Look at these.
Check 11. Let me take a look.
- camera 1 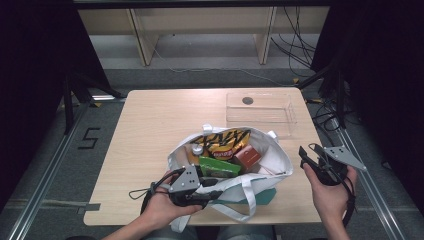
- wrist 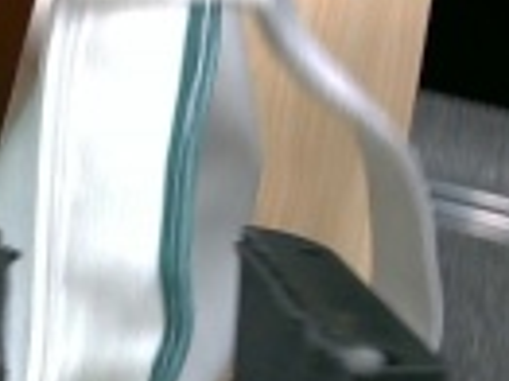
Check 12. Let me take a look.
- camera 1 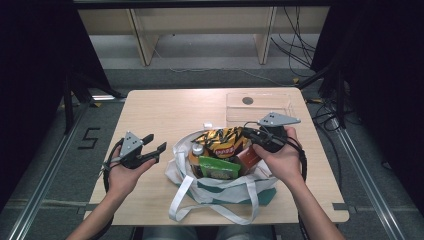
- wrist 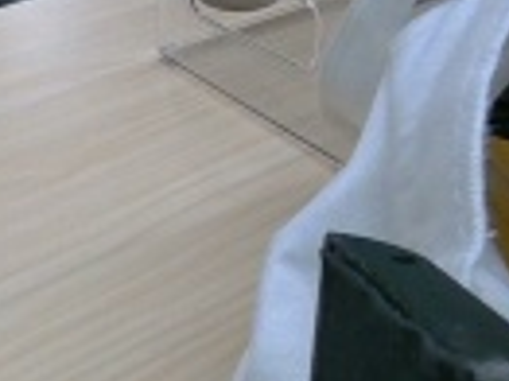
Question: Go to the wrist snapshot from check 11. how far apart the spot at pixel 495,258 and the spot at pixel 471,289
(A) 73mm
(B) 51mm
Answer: (A)

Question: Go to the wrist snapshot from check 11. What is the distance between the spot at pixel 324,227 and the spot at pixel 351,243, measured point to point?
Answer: 11mm

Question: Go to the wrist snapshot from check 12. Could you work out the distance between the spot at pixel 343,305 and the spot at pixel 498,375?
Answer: 25mm

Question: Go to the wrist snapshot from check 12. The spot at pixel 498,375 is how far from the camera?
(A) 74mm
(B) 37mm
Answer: (A)

